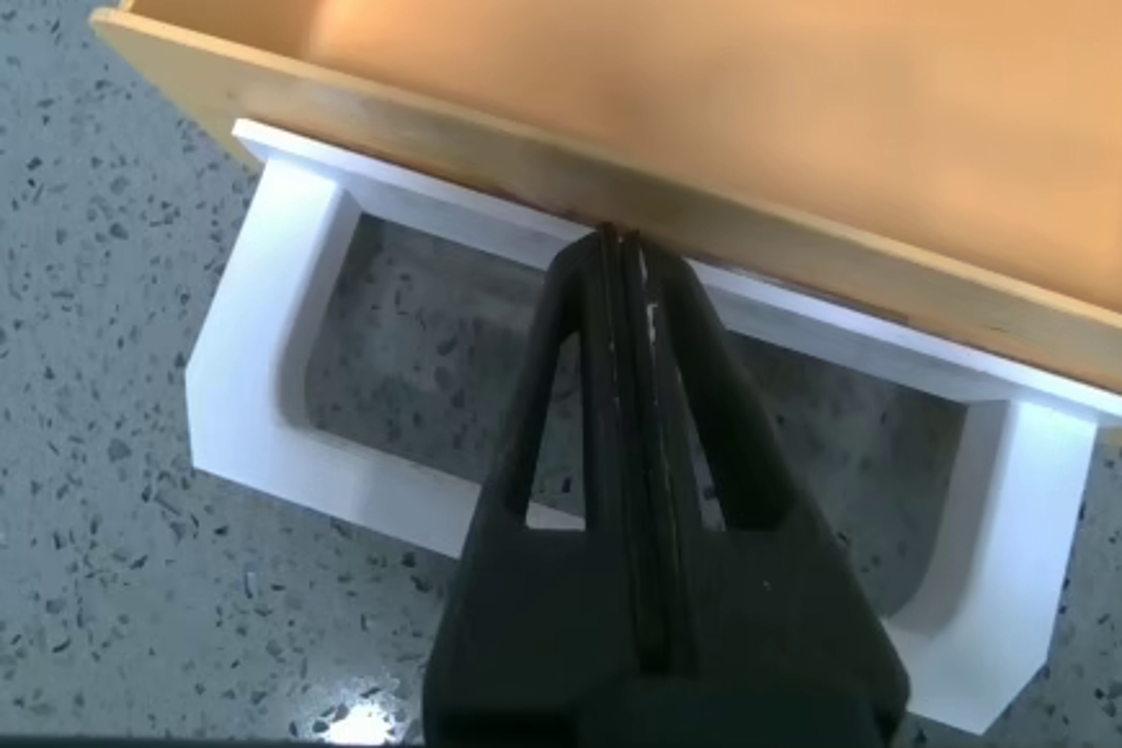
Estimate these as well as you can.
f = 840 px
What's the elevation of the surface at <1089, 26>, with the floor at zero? 1.9 cm
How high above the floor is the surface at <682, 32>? 2.3 cm
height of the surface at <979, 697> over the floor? 3.8 cm
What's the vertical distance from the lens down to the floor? 17.8 cm
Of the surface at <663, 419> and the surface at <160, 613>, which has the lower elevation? the surface at <160, 613>
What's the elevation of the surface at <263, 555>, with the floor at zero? 0.0 cm
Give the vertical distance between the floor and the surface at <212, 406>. 3.6 cm
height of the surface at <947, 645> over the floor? 3.8 cm
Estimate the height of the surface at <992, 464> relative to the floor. 3.6 cm
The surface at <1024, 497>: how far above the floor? 3.7 cm
